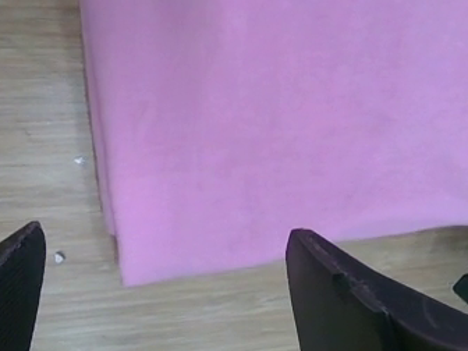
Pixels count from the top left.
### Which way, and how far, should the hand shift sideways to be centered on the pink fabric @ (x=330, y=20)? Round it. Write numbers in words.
Right by six centimetres.

